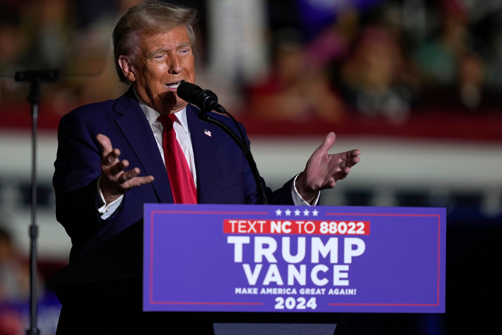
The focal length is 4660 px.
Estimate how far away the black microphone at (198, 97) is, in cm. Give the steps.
Opposite edges: (179, 84), (225, 112)
Physical size parallel to the image plane ≈ 11.0 cm
Apparent size = √((225 - 179)² + (112 - 84)²) = 54 px
Depth = focal length × physical size / apparent size = 4660 × 11.0 / 54 = 949.3 cm
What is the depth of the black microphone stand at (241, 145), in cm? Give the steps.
Opposite edges: (200, 111), (268, 203)
Physical size parallel to the image plane ≈ 23.3 cm
Apparent size = √((268 - 200)² + (203 - 111)²) = 114 px
Depth = focal length × physical size / apparent size = 4660 × 23.3 / 114 = 952.4 cm
